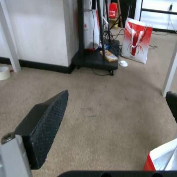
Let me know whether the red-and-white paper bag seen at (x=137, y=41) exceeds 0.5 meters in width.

No.

